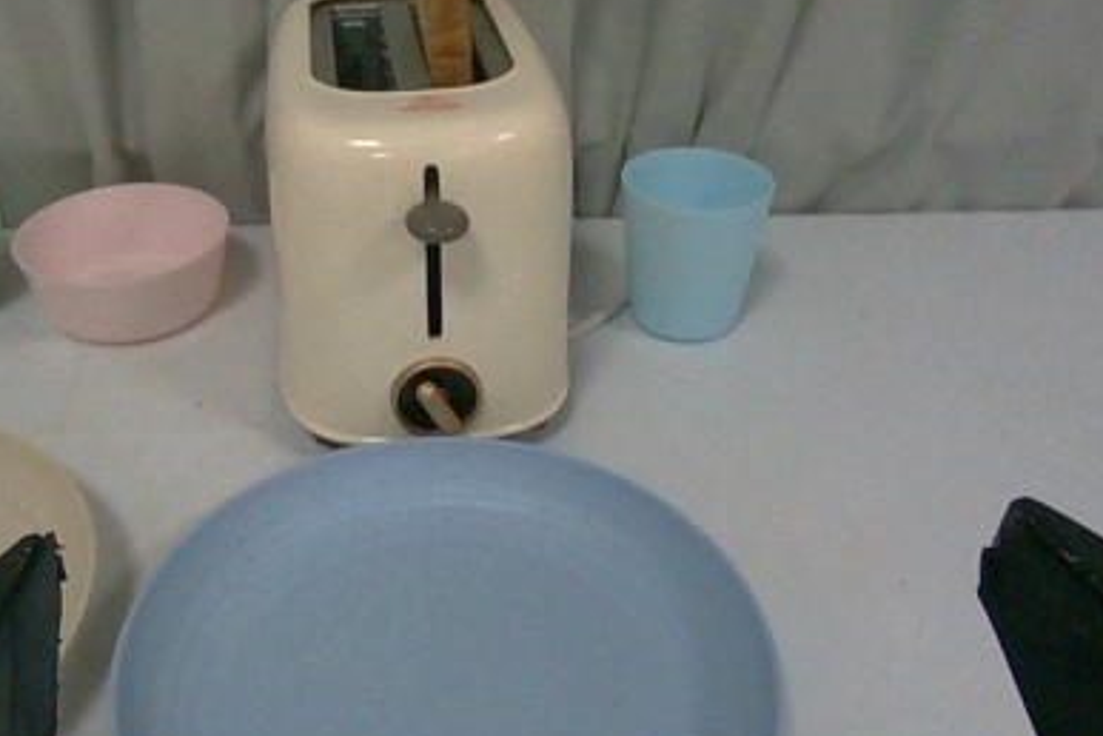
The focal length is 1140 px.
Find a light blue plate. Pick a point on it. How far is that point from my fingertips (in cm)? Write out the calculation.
Where the fingertips would meet: pixel (474, 543), depth ≈ 10.0 cm
Light blue plate: pixel (446, 688), depth ≈ 39.6 cm
Ahead = object depth − fingertip depth = 39.6 − 10.0 = 29.6 cm
Right of the fingertips ≈ 1.3 cm
Down from the fingertips ≈ 11.8 cm
Distance = √(ahead² + right² + down²) = √(29.6² + 1.3² + 11.8²) = 31.9 cm
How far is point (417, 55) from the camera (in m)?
0.54
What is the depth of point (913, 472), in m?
0.50
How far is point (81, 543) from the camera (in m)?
0.44
